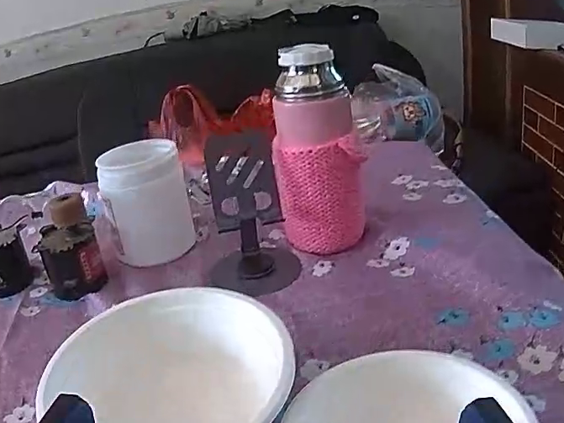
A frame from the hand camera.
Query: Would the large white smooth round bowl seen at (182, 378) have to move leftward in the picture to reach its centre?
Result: No.
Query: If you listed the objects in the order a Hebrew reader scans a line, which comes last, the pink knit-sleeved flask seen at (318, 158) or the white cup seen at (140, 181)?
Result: The white cup.
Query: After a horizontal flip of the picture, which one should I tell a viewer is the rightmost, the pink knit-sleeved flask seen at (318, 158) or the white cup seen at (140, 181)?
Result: The white cup.
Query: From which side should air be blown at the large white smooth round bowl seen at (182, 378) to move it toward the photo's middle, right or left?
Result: Left.
